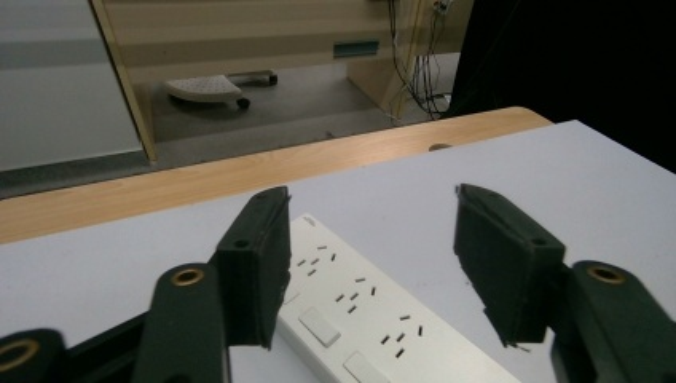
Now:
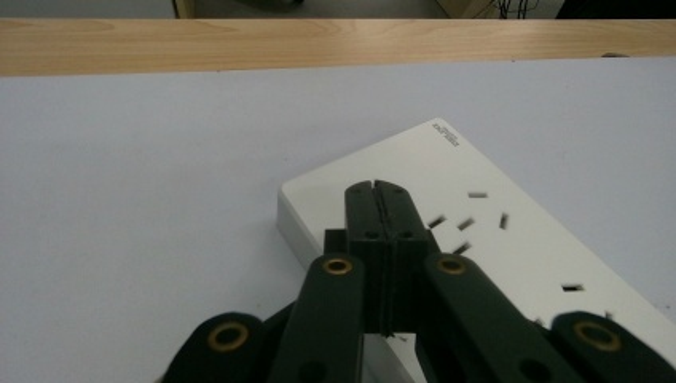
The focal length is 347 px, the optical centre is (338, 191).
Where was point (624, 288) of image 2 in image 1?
[383, 276]
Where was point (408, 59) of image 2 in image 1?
[306, 172]
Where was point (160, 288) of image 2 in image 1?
hidden
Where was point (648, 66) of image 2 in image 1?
[444, 154]
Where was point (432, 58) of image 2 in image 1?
[321, 168]
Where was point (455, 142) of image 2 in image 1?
[313, 224]
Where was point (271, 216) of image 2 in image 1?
hidden
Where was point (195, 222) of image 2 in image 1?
hidden
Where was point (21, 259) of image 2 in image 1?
[110, 315]
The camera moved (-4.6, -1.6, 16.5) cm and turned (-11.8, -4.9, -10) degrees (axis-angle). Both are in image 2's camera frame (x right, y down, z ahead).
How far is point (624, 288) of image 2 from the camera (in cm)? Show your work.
In image 1: (383, 276)
Lens distortion: small
With the camera's turn undone = (383, 276) rotated by (11.8, 4.9, 10) degrees = (403, 213)
Disparity in x = 403 - 624 = -221 px
Pixels from centre = 403 - 338 = 65 px
Depth = (focal length · move right - pixels from centre · move ahead) / disparity = (347 · (-4.6) - 65 · 16.5) / (-221) = (-1596.2 - 1072.5) / (-221) = -2668.7 / (-221) = 12.1 cm
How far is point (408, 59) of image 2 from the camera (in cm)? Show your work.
In image 1: (306, 172)
Lens distortion: small
With the camera's turn undone = (306, 172) rotated by (11.8, 4.9, 10) degrees = (345, 96)
Disparity in x = 345 - 408 = -63 px
Pixels from centre = 345 - 338 = 7 px
Depth = (focal length · move right - pixels from centre · move ahead) / disparity = (347 · (-4.6) - 7 · 16.5) / (-63) = (-1596.2 - 115.5) / (-63) = -1711.7 / (-63) = 27.2 cm
